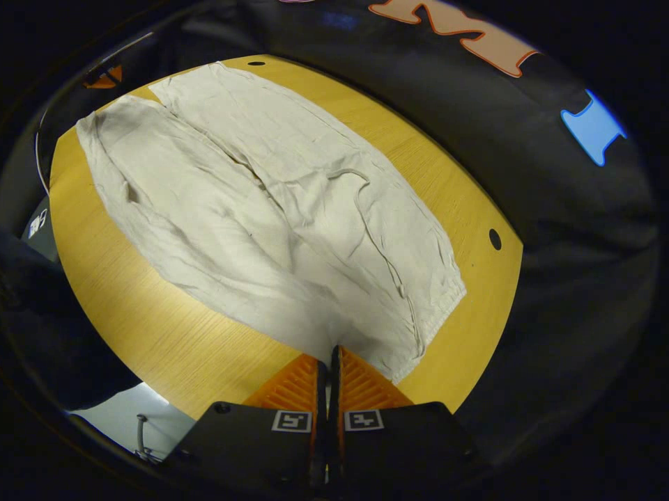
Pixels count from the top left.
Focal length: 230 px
Depth-wise, of the trousers at pixel [270, 209] and pixel [517, 278], the nearer is the trousers at pixel [270, 209].
The camera is separated from pixel [273, 152] by 0.286 meters.
Straight-line distance, pixel [300, 95] to the trousers at pixel [270, 209]: 0.336 meters.
The vector from pixel [517, 278] to pixel [144, 179] has a length of 0.764 meters.
The picture puts pixel [225, 234] at a depth of 0.220 meters.
In this image, pixel [300, 95] is behind pixel [300, 205] by roughly 0.088 meters.
Comparing pixel [144, 179] and pixel [484, 284], the more distant object is pixel [484, 284].
The Euclidean distance from pixel [273, 152] to pixel [484, 284] measures 0.449 meters.
